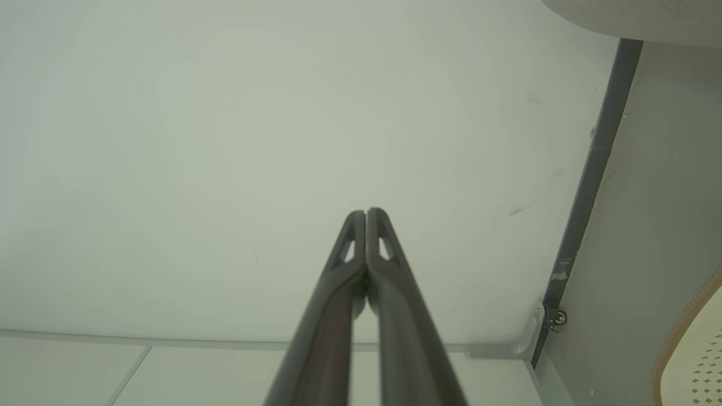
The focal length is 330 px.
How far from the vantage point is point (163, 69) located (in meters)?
0.655

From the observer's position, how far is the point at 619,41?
63.6 cm

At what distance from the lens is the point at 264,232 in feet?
2.774

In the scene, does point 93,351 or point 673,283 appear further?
point 93,351

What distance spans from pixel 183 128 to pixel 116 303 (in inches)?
25.04

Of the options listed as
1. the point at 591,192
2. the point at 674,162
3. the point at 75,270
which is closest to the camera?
the point at 674,162

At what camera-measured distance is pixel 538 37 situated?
0.641 metres

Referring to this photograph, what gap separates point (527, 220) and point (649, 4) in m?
0.656

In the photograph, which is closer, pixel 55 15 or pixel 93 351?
pixel 55 15

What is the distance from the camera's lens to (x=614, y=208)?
2.385 ft

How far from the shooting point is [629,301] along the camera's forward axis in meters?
0.689

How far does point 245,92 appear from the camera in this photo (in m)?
0.681

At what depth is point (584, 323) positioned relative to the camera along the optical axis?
836 millimetres

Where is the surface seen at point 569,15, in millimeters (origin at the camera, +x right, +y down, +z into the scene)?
(224, -202, 359)

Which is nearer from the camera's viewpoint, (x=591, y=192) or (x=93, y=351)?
(x=591, y=192)

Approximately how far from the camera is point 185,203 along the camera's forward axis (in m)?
0.803

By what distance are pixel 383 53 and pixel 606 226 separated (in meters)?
0.626

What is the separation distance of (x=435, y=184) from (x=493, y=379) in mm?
604

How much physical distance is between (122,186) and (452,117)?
31.20 inches

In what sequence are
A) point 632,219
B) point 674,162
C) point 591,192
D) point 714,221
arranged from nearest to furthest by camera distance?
point 714,221 < point 674,162 < point 632,219 < point 591,192

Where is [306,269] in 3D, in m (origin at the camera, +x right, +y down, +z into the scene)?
(-0.152, 0.184, 0.904)

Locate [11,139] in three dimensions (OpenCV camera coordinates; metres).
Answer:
(-0.823, -0.150, 0.717)

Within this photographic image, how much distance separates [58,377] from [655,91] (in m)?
1.619
